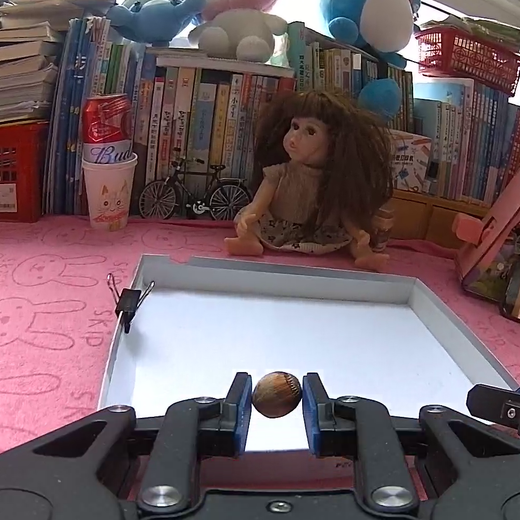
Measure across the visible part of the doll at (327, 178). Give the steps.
True size ≈ 19.3 cm
Edge pixels: (253, 170), (391, 186)
Size in pixels = √((391 − 253)² + (186 − 170)²) = 139 px
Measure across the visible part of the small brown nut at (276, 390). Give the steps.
True size ≈ 1.8 cm
Edge pixels: (276, 371), (276, 417)
Size in pixels = 417 − 371 = 46 px
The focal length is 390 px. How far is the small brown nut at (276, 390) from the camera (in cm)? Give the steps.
Distance = focal length × true size ÷ size in pixels = 390 × 1.8 ÷ 46 = 15.3 cm
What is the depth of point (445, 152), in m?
0.607
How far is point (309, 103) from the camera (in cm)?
45.3
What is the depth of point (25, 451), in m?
0.065
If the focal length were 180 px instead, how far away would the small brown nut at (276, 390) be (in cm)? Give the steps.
Distance = focal length × true size ÷ size in pixels = 180 × 1.8 ÷ 46 = 7.0 cm
